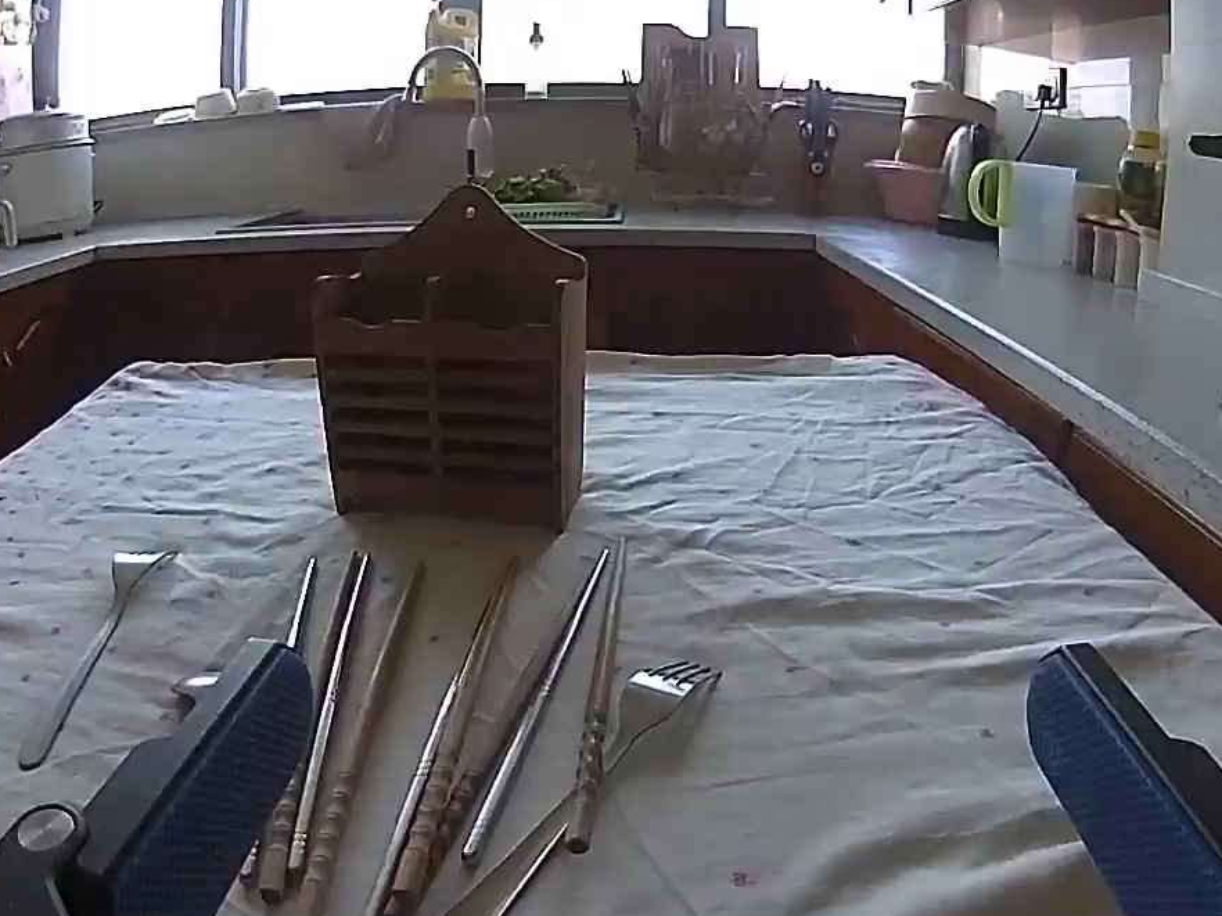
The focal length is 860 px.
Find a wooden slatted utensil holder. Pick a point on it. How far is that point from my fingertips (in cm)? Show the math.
Where the fingertips would meet: at (674, 634), depth ≈ 12.9 cm
Wooden slatted utensil holder: at (453, 344), depth ≈ 44.5 cm
Forward = object depth − fingertip depth = 44.5 − 12.9 = 31.6 cm
Right of the fingertips ≈ -11.5 cm
Down from the fingertips ≈ -6.5 cm
Straight-line distance = √(forward² + right² + down²) = √(31.6² + (-11.5)² + (-6.5)²) = 34.2 cm
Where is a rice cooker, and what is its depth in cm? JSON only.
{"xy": [45, 150], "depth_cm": 153.0}
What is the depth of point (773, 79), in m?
2.085
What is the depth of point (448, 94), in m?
1.874
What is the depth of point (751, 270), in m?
1.496
